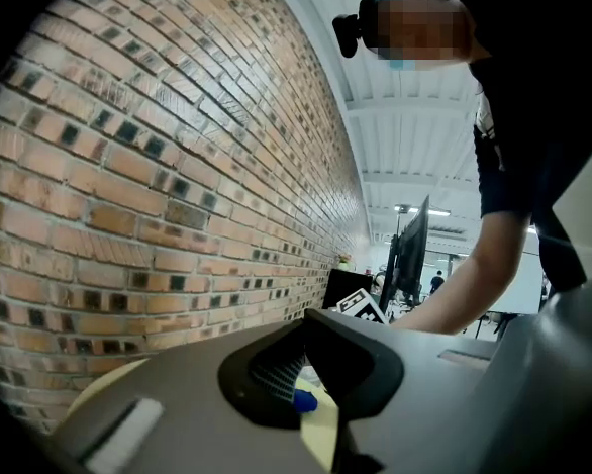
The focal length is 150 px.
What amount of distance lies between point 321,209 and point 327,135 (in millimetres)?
600

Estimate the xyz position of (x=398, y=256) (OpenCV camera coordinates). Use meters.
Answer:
(1.084, 0.205, 1.416)

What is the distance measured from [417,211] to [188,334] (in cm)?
160.4

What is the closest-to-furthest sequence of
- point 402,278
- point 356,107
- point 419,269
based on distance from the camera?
point 419,269, point 402,278, point 356,107

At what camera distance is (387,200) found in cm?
357.3

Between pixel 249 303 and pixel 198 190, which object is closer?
pixel 198 190

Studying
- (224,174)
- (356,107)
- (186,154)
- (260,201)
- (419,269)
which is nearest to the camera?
(186,154)

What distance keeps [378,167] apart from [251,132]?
292.6cm

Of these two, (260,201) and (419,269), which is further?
(419,269)

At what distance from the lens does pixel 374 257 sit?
4.783m

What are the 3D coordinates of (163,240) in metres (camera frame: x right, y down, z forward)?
(-0.334, 0.008, 0.318)

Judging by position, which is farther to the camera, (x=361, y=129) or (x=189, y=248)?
(x=361, y=129)

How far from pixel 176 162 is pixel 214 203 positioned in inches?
6.31

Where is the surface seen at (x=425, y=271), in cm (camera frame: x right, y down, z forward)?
(487.7, 130.9, 458.3)

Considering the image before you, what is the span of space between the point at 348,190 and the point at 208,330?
1868mm

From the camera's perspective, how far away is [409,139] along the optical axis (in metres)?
1.685

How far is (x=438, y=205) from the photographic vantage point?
9.422 feet

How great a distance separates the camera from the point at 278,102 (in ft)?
1.845

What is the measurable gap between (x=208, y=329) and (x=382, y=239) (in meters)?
5.363

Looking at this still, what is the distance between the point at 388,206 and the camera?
3.862 meters

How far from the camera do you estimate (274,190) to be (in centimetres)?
65.6

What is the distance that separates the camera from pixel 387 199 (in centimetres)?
351.6

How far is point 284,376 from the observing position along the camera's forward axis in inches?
3.08
